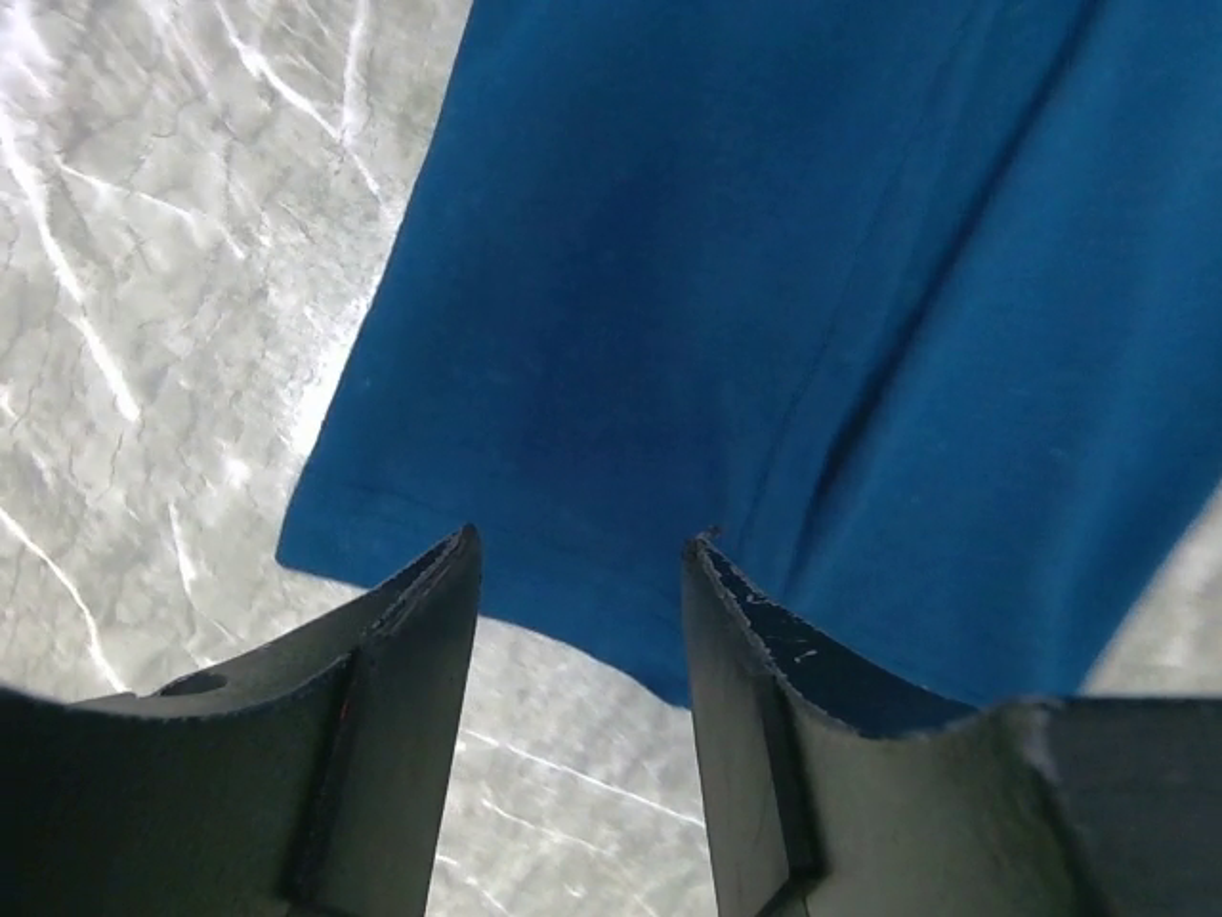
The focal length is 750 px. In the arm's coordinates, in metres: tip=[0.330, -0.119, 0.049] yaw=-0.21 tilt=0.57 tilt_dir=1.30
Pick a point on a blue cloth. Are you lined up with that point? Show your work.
Blue cloth: at (837, 281)
Where the gripper would land: (579, 487)
Error right in the picture ≈ 0.058 m
Error up in the picture ≈ 0.050 m
Picture right, in the arm's axes = (cos(yaw), sin(yaw)) = (cos(-0.21), sin(-0.21)) = (0.978, -0.208)
Picture up, in the arm's axes = (-sin(yaw), cos(yaw)) = (0.208, 0.978)
Move = error right × picture right + error up × picture up = 0.058 × (0.978, -0.208) + 0.050 × (0.208, 0.978) = (0.067, 0.037) m
New position = tip + move = (0.330, -0.119) + (0.067, 0.037) = (0.397, -0.082) m
Length of the move = √(0.067² + 0.037²) = 0.077 m
Lined up (within 0.02 m)? 0.077 ≥ 0.02, so no
